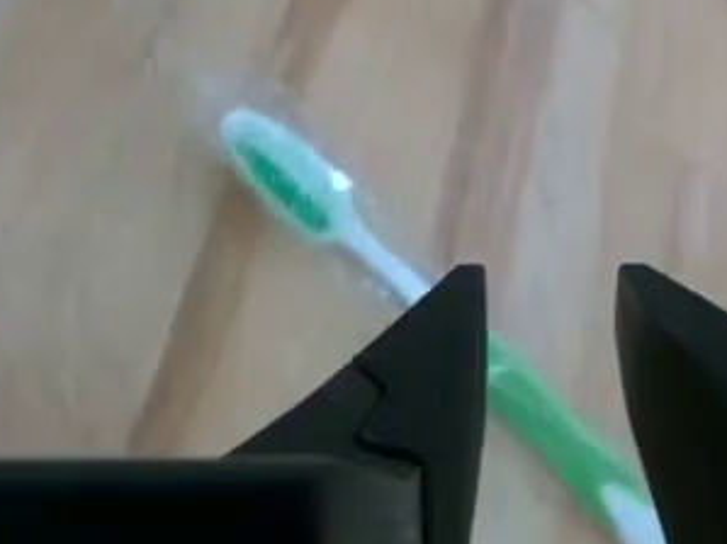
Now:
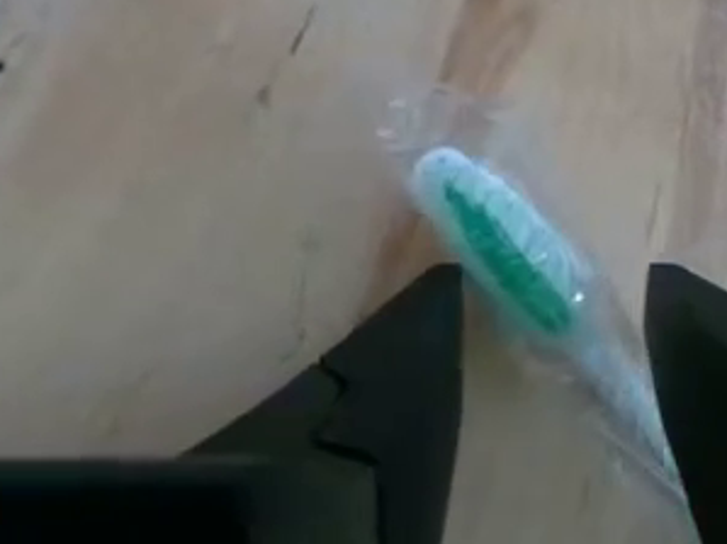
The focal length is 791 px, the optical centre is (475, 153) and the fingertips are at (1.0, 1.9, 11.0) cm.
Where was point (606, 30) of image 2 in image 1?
out of view
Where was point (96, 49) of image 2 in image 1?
[24, 21]
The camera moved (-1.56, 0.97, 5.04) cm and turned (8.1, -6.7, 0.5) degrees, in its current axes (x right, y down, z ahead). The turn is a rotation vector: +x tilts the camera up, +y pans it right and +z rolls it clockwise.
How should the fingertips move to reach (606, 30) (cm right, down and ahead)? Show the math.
Same point in image 1: out of view, so can't triangulate
Depth ≈ 13.9 cm
Right of the camera = (x - centre x) × depth / focal length = (606 - 475) × 13.9 / 791 = 2.3 cm
Down from the camera = (y - centre y) × depth / focal length = (30 - 153) × 13.9 / 791 = -2.2 cm
Offset = (right, down, depth) - fingertips = (2.3, -2.2, 13.9) - (1.0, 1.9, 11.0) = (1.3, -4.1, 2.9) cm
Is that point where the fingertips would close? no
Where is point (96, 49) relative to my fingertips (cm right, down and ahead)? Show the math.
Same point in image 1: (24, 21)
Lens distortion: small
Corrected for the turn = (24, 21) rotated by (-8.1, 6.7, -0.5) degrees = (144, 142)
Parallax in y = 142 - 49 = 93 px
Pixels from centre = 142 - 153 = -11 px
Depth = (focal length × move down - pixels from centre × move ahead) / parallax = (791 × 0.97 - (-11) × 5.04) / 93 = (767.27 - (-55.44)) / 93 = 822.71 / 93 = 8.8 cm
Right of the camera = (x - centre x) × depth / focal length = (96 - 475) × 8.8 / 791 = -4.2 cm
Down from the camera = (y - centre y) × depth / focal length = (49 - 153) × 8.8 / 791 = -1.2 cm
Offset = (right, down, depth) - fingertips = (-4.2, -1.2, 8.8) - (1.0, 1.9, 11.0) = (-5.2, -3.1, -2.2) cm
Is that point where the fingertips would close? no
